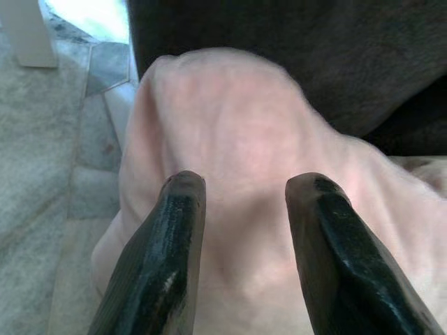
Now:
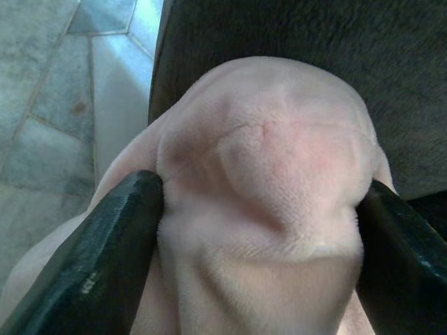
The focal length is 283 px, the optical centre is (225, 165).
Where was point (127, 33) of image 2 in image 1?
[129, 81]
